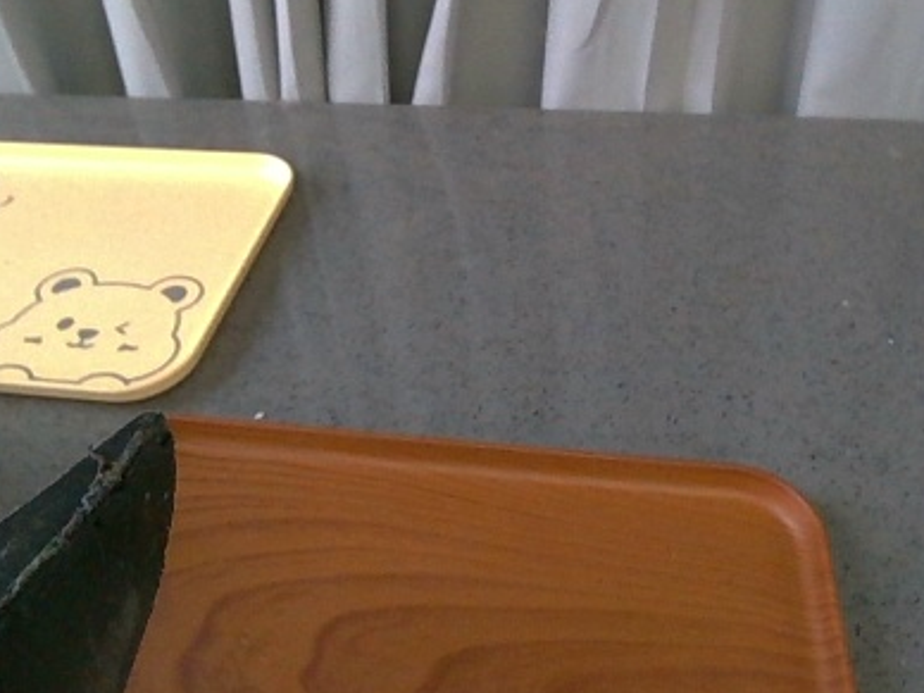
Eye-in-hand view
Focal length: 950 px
the wooden tray @ (389, 613) left/right of gripper ... left
vertical aim offset for the wooden tray @ (389, 613), gripper frame ... 232 millimetres down
the wooden tray @ (389, 613) distance along gripper axis ... 159 millimetres
